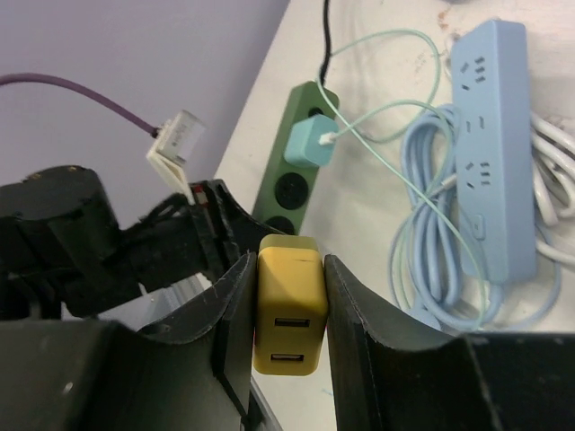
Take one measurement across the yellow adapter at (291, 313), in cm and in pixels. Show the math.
True span: about 5.5 cm
Edge pixels: (289, 375), (294, 236)
Apparent span = sqrt((294 - 289)^2 + (375 - 236)^2) = 139 px
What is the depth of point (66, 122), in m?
0.509
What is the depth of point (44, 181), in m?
0.232
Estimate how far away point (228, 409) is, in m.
0.089
